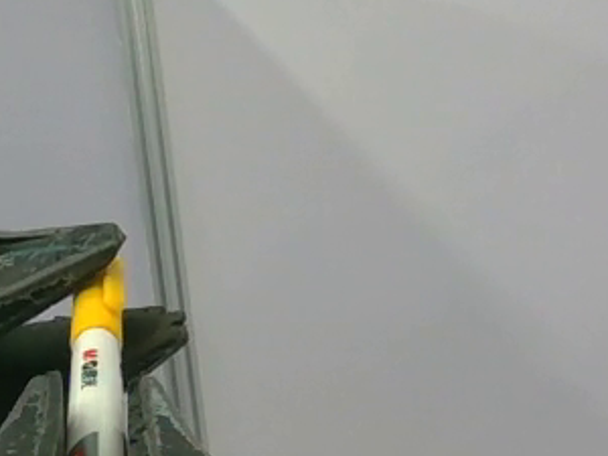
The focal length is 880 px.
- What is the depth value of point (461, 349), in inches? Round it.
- About 33 inches.
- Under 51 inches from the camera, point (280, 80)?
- yes
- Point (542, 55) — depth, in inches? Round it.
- 31 inches.
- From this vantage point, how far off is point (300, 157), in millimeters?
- That's 937 millimeters.
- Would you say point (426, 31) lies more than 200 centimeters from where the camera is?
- no
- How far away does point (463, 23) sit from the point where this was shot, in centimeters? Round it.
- The depth is 83 centimeters.
